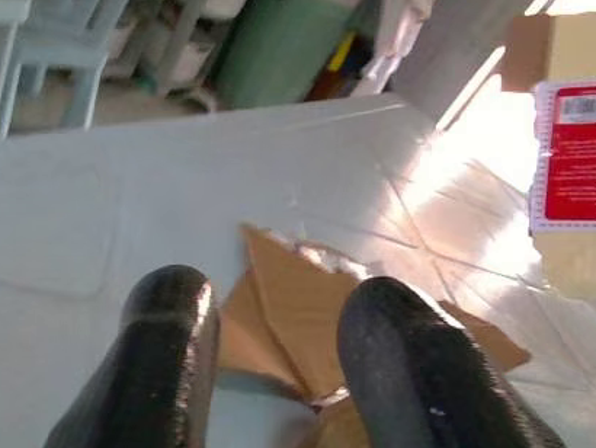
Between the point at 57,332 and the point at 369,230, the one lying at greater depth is the point at 369,230.
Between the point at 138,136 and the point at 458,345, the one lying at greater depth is the point at 138,136.
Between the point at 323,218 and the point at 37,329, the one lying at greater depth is the point at 323,218.
